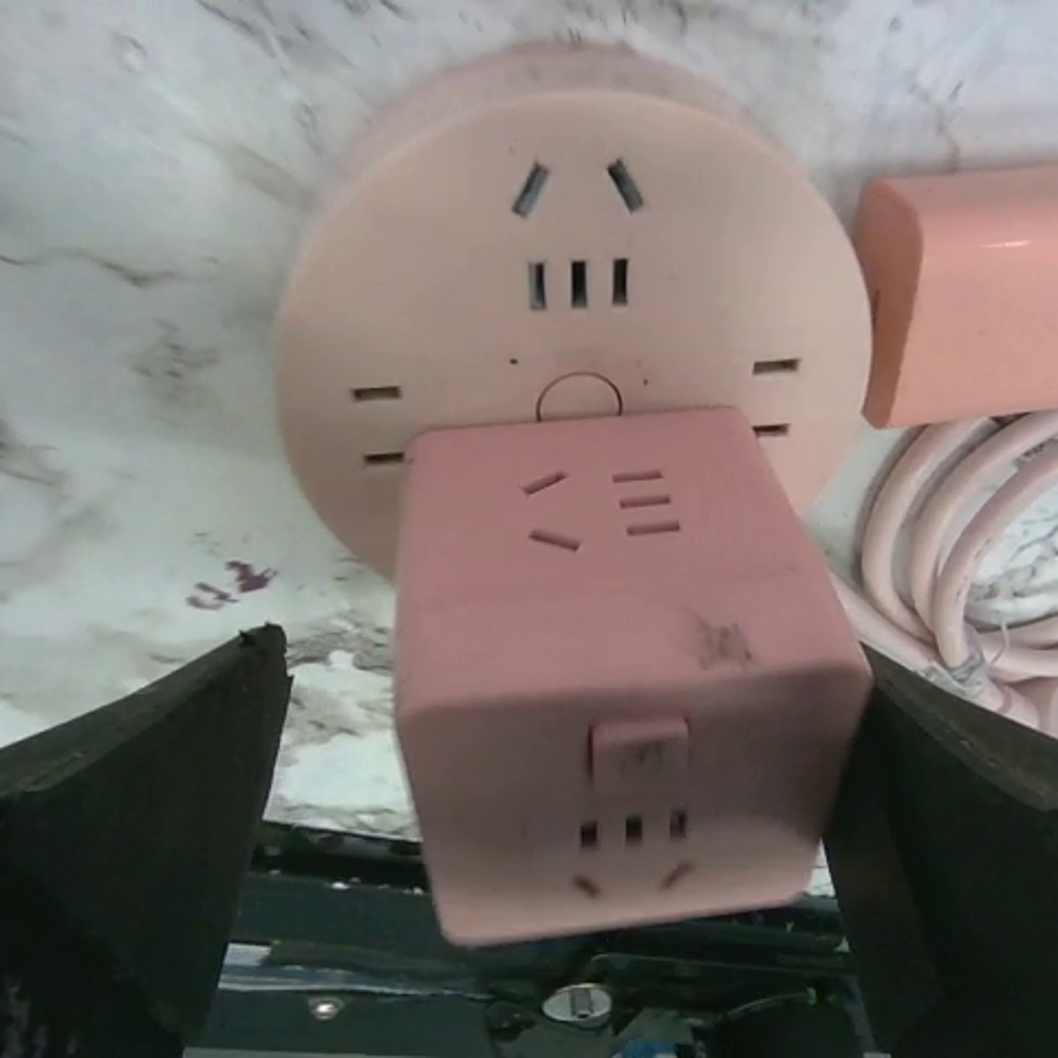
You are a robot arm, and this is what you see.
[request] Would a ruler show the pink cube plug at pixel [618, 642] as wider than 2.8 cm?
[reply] Yes.
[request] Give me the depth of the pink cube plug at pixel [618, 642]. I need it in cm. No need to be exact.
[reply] About 11 cm from the camera.
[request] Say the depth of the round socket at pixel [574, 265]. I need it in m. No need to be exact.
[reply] Depth: 0.13 m.
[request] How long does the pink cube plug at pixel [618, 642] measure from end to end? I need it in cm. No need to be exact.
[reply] Roughly 8 cm.
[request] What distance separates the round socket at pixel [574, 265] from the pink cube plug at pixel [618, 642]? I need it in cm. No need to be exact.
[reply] Just about 6 cm.
